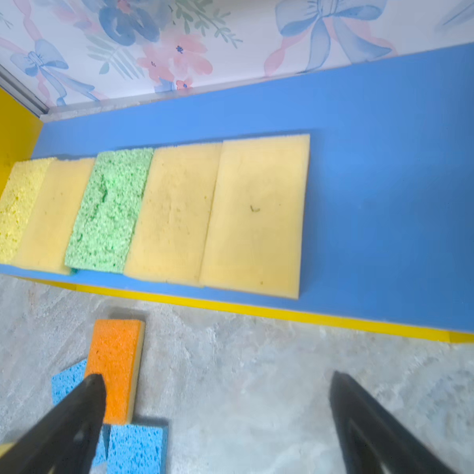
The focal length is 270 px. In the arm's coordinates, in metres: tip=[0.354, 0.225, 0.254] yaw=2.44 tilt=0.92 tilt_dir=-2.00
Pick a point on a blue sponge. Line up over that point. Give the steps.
Blue sponge: pixel (138, 443)
Where the gripper would land: (285, 366)
Gap right in the image ≈ -0.178 m
Gap up in the image ≈ -0.079 m
Image right, in the arm's axes = (cos(yaw), sin(yaw)) = (cos(2.44), sin(2.44)) = (-0.764, 0.645)
Image up, in the arm's axes = (-sin(yaw), cos(yaw)) = (-0.645, -0.764)
Move = gap right × image right + gap up × image up = -0.178 × (-0.764, 0.645) + (-0.079) × (-0.645, -0.764) = (0.187, -0.054) m
Goal = tip + move = (0.354, 0.225) + (0.187, -0.054) = (0.541, 0.171) m
Distance to move = √(0.187² + (-0.054)²) = 0.195 m
Lined up to begin with (within 0.02 m)? 0.195 ≥ 0.02, so no
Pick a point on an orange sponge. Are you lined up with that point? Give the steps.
Orange sponge: pixel (117, 334)
Where the gripper would land: (285, 366)
Gap right in the image ≈ -0.218 m
Gap up in the image ≈ 0.037 m
Image right, in the arm's axes = (cos(yaw), sin(yaw)) = (cos(2.44), sin(2.44)) = (-0.764, 0.645)
Image up, in the arm's axes = (-sin(yaw), cos(yaw)) = (-0.645, -0.764)
Move = gap right × image right + gap up × image up = -0.218 × (-0.764, 0.645) + 0.037 × (-0.645, -0.764) = (0.143, -0.169) m
Goal = tip + move = (0.354, 0.225) + (0.143, -0.169) = (0.497, 0.056) m
Distance to move = √(0.143² + (-0.169)²) = 0.221 m
Lined up (within 0.02 m)? 0.221 ≥ 0.02, so no
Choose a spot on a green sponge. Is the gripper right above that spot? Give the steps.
Green sponge: pixel (112, 200)
Where the gripper would land: (285, 366)
Gap right in the image ≈ -0.129 m
Gap up in the image ≈ 0.139 m
Image right, in the arm's axes = (cos(yaw), sin(yaw)) = (cos(2.44), sin(2.44)) = (-0.764, 0.645)
Image up, in the arm's axes = (-sin(yaw), cos(yaw)) = (-0.645, -0.764)
Move = gap right × image right + gap up × image up = -0.129 × (-0.764, 0.645) + 0.139 × (-0.645, -0.764) = (0.009, -0.189) m
Goal = tip + move = (0.354, 0.225) + (0.009, -0.189) = (0.363, 0.036) m
Distance to move = √(0.009² + (-0.189)²) = 0.189 m
Lined up (within 0.02 m)? 0.189 ≥ 0.02, so no
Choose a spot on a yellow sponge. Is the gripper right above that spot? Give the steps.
Yellow sponge: pixel (4, 234)
Where the gripper would land: (285, 366)
Gap right in the image ≈ -0.281 m
Gap up in the image ≈ 0.131 m
Image right, in the arm's axes = (cos(yaw), sin(yaw)) = (cos(2.44), sin(2.44)) = (-0.764, 0.645)
Image up, in the arm's axes = (-sin(yaw), cos(yaw)) = (-0.645, -0.764)
Move = gap right × image right + gap up × image up = -0.281 × (-0.764, 0.645) + 0.131 × (-0.645, -0.764) = (0.130, -0.281) m
Goal = tip + move = (0.354, 0.225) + (0.130, -0.281) = (0.484, -0.056) m
Distance to move = √(0.130² + (-0.281)²) = 0.310 m
Lined up (within 0.02 m)? 0.310 ≥ 0.02, so no
